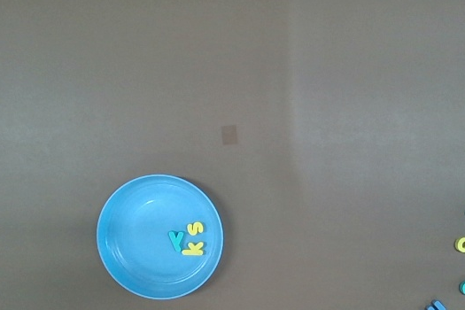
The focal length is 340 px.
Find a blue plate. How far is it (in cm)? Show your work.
Position in the image: (156, 219)
Edges: (96, 236), (222, 236)
Span in the image = 222 - 96 = 126 px
True span ≈ 19.7 cm
Depth = focal length · true span / span in the image = 340 · 19.7 / 126 = 53.2 cm
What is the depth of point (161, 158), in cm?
55.1
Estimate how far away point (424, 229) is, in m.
0.554
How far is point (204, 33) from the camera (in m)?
0.534
